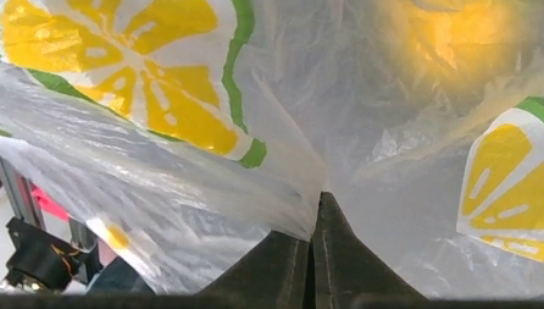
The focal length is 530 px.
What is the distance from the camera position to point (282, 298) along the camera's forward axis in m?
0.077

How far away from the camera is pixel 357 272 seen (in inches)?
3.46

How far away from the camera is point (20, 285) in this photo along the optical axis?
0.953 meters

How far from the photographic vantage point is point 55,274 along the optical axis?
959 millimetres

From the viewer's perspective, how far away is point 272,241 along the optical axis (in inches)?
4.14

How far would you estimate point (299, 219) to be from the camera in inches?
4.63
